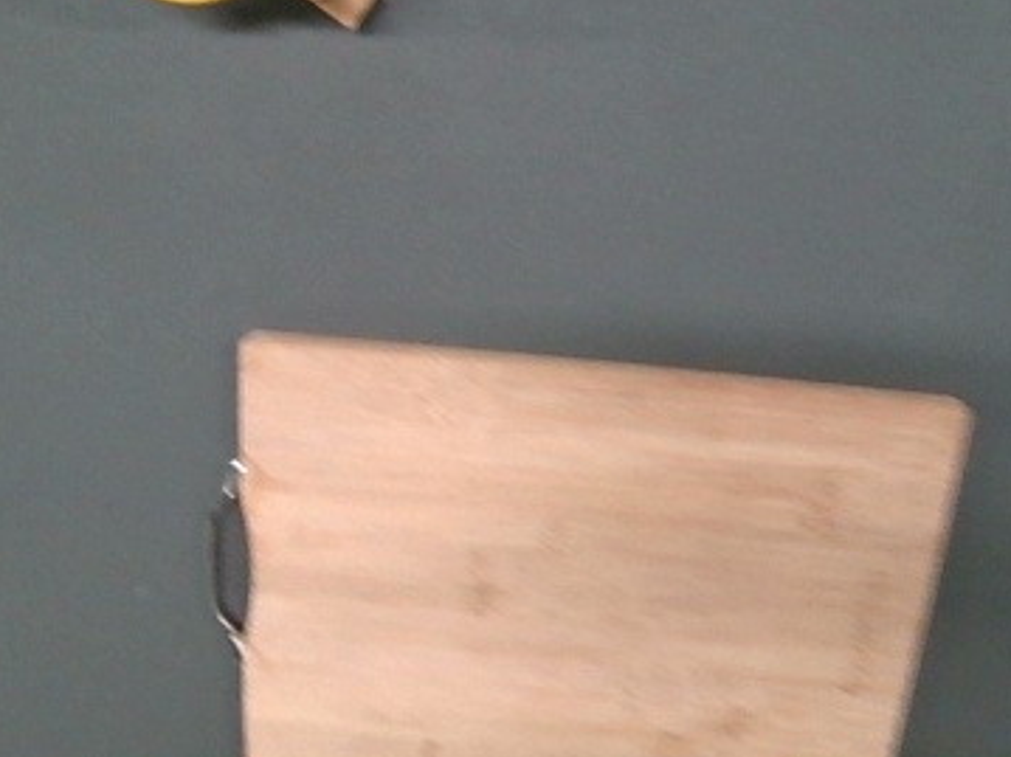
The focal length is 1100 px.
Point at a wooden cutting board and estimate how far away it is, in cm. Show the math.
Location: (589, 581)
Edge pixels: (212, 548), (927, 622)
Apparent size = √((927 − 212)² + (622 − 548)²) = 719 px
Actual size ≈ 35.0 cm
Depth = focal length × actual size / apparent size = 1100 × 35.0 / 719 = 53.5 cm
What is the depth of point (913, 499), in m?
0.501
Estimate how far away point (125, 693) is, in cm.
57.3
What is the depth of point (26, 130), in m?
0.481
